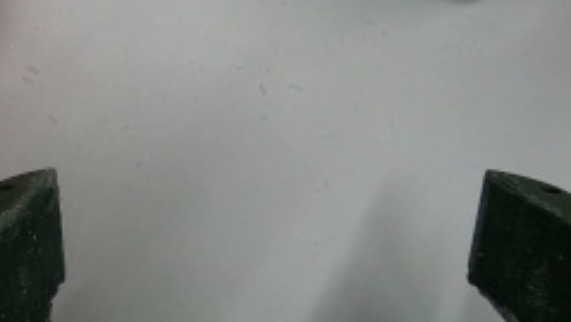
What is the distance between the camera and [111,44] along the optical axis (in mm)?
145

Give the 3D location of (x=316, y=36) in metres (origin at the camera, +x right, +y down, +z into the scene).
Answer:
(0.009, -0.038, 0.162)

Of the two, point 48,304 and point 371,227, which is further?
point 371,227

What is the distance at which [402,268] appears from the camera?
0.411 ft

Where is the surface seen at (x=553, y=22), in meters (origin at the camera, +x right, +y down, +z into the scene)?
(0.091, -0.047, 0.189)

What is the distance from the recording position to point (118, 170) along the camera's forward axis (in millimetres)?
123

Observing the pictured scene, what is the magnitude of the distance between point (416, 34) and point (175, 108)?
0.274 ft

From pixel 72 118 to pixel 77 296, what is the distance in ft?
0.16

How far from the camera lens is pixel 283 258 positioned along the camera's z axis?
4.74 inches

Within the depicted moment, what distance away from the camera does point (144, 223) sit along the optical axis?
11.7 cm

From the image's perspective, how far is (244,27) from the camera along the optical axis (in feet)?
0.52

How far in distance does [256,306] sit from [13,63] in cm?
9.3

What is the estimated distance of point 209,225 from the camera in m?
0.12

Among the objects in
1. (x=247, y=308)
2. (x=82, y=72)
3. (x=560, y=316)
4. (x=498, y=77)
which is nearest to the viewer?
(x=560, y=316)

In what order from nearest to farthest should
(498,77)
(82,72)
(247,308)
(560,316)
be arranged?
(560,316) < (247,308) < (82,72) < (498,77)

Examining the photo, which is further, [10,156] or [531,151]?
[531,151]

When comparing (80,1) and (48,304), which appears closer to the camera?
(48,304)

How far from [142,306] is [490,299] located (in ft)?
0.22

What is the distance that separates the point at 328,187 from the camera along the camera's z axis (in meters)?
0.13

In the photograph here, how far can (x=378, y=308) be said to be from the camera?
119 mm

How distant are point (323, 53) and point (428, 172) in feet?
0.15

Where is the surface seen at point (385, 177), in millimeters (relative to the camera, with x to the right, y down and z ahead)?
(25, 4, 139)

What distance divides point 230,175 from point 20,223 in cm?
6.3
